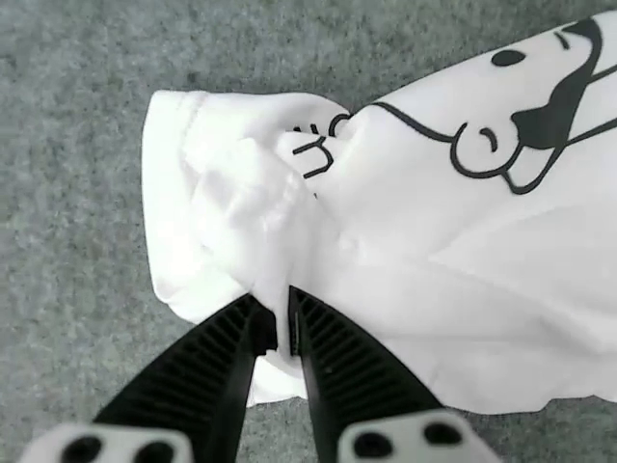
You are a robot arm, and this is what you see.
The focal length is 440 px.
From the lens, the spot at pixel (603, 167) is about 0.146 m away.
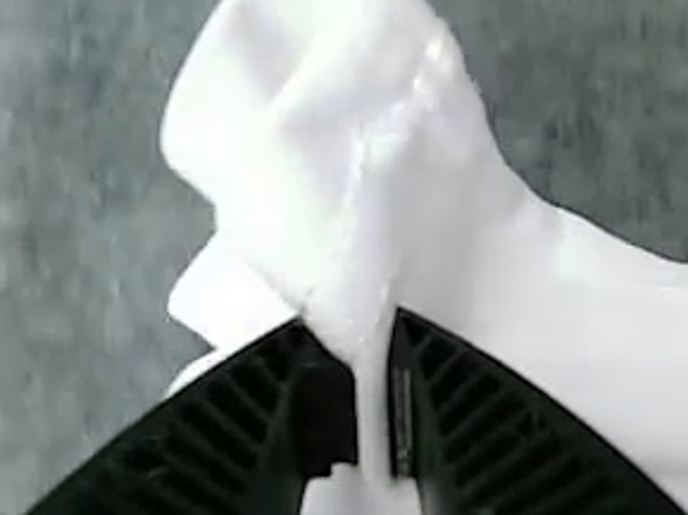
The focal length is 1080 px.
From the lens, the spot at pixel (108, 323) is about 0.182 m away.
